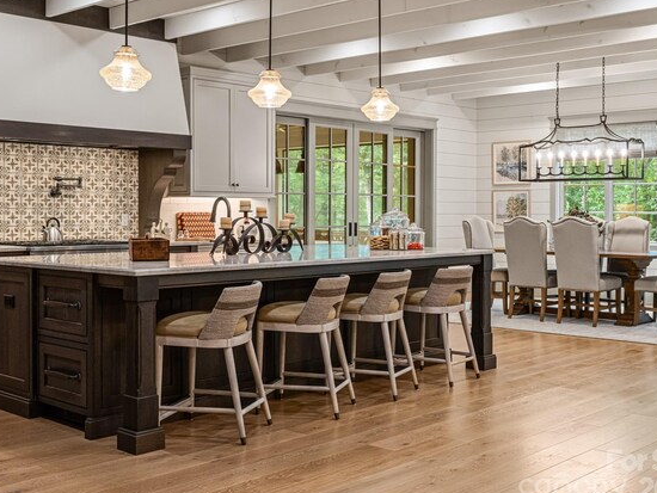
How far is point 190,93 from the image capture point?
760cm

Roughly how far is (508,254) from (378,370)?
3.32 metres

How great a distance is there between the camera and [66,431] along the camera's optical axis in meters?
4.34

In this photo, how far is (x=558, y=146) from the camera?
936 cm

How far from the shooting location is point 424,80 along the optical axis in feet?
30.4

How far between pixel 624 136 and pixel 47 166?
6.67 metres

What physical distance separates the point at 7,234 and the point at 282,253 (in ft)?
8.91

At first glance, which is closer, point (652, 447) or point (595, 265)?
point (652, 447)

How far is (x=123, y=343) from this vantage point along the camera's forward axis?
4320 mm

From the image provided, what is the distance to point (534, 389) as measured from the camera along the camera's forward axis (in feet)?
17.3

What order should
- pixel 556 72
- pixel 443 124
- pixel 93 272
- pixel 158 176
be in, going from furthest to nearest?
1. pixel 443 124
2. pixel 556 72
3. pixel 158 176
4. pixel 93 272

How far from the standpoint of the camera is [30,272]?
4589 mm

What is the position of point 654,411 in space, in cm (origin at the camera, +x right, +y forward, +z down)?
(185, 470, 94)

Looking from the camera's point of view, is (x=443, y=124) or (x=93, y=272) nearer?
(x=93, y=272)

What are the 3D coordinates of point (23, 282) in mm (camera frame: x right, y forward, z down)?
(-1693, 4654, 198)

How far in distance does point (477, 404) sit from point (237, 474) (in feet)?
5.98

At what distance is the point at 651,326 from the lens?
8.05 meters

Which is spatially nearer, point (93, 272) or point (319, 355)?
point (93, 272)

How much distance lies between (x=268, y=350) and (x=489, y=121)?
6845mm

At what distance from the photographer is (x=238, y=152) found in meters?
7.98

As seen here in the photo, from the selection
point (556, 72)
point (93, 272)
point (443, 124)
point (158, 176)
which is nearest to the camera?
point (93, 272)

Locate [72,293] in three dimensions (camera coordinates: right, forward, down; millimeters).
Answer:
(-1325, 4333, 241)

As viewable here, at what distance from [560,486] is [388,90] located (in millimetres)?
6957
